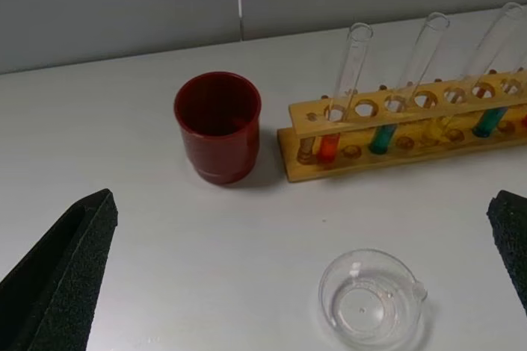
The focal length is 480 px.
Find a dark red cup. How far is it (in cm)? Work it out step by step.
Location: (217, 98)
Opposite edges: (217, 72), (217, 184)
Apparent size = 184 - 72 = 112 px
True size ≈ 11.1 cm
Distance = focal length × true size / apparent size = 480 × 11.1 / 112 = 47.6 cm
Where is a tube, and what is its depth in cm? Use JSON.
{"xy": [406, 87], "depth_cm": 44.6}
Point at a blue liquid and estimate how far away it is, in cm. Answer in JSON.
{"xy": [386, 131], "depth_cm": 47.0}
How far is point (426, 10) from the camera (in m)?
0.625
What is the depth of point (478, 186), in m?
0.508
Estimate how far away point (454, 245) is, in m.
0.478
